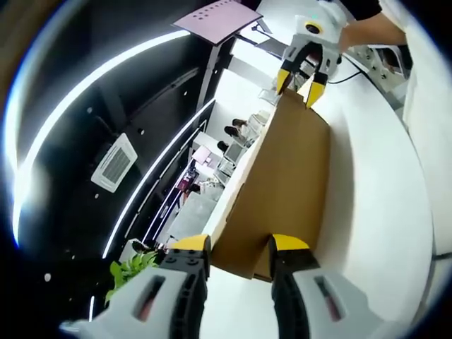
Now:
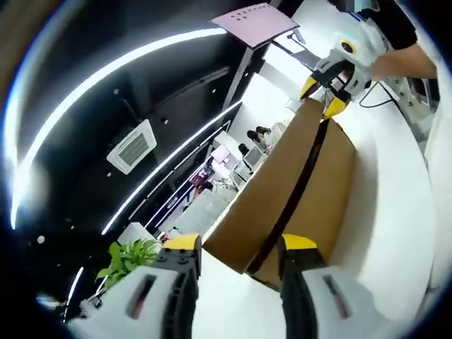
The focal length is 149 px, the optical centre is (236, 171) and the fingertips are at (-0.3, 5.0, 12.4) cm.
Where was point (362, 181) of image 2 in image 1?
[338, 159]
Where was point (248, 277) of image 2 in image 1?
[242, 278]
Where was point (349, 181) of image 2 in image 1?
[326, 162]
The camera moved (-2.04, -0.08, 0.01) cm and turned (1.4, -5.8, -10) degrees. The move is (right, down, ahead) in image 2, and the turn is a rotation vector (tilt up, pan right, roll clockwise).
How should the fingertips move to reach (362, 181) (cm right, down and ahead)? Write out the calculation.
Match in image 1: (338, 159)
Lens distortion: too large to triangulate
Depth ≈ 17.5 cm
Right of the camera ≈ 20.2 cm
Down from the camera ≈ 1.6 cm
From the fingertips = (right, down, depth) − fingertips = (20.2, 1.6, 17.5) − (-0.3, 5.0, 12.4) = (20.5, -3.4, 5.1) cm
Would closing now pinch that exact spot? no
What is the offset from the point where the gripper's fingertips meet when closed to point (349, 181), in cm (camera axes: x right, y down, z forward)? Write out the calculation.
Match in image 1: (326, 162)
Lens distortion: too large to triangulate
Depth ≈ 19.4 cm
Right of the camera ≈ 18.6 cm
Down from the camera ≈ 1.5 cm
From the fingertips = (right, down, depth) − fingertips = (18.6, 1.5, 19.4) − (-0.3, 5.0, 12.4) = (18.9, -3.5, 7.0) cm
Would closing now pinch that exact spot? no
